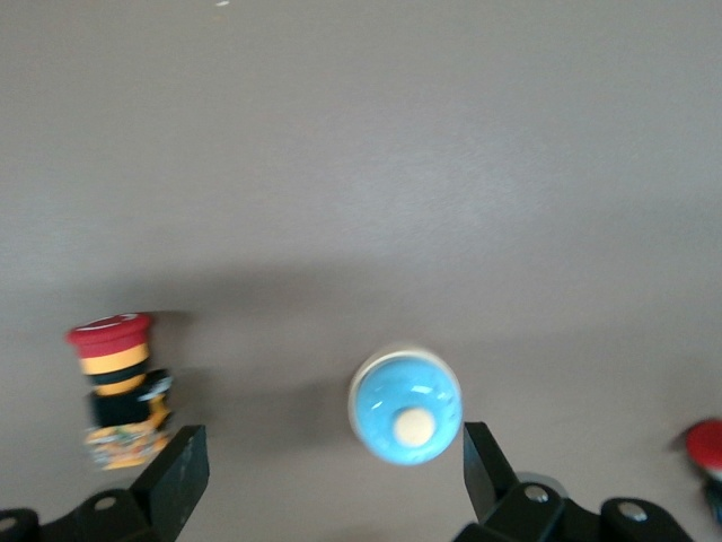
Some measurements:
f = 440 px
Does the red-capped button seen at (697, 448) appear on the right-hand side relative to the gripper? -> Yes.
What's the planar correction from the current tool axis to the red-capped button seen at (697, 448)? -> 212 mm to the right, then 56 mm down.
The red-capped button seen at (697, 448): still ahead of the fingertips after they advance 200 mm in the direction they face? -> No.
